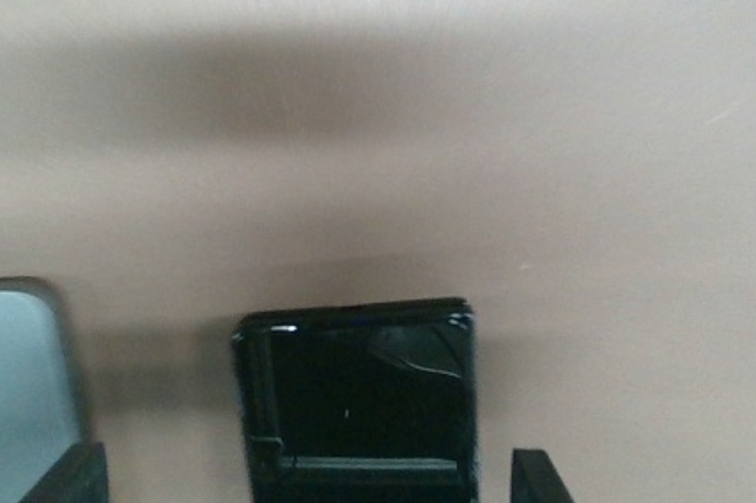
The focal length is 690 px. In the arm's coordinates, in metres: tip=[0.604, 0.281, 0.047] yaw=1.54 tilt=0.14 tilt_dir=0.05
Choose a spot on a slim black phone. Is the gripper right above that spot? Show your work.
Slim black phone: pixel (354, 394)
Going straight down, the gripper lands at: (322, 383)
Error right in the picture ≈ 0.010 m
Error up in the picture ≈ -0.005 m
Picture right, in the arm's axes = (cos(yaw), sin(yaw)) = (cos(1.54), sin(1.54)) = (0.031, 1.000)
Picture up, in the arm's axes = (-sin(yaw), cos(yaw)) = (-1.000, 0.031)
Move = error right · picture right + error up · picture up = 0.010 · (0.031, 1.000) + (-0.005) · (-1.000, 0.031) = (0.005, 0.010) m
Goal = tip + move = (0.604, 0.281) + (0.005, 0.010) = (0.609, 0.291) m
Distance to move = √(0.005² + 0.010²) = 0.011 m
Lined up (within 0.02 m)? 0.011 < 0.02, so yes
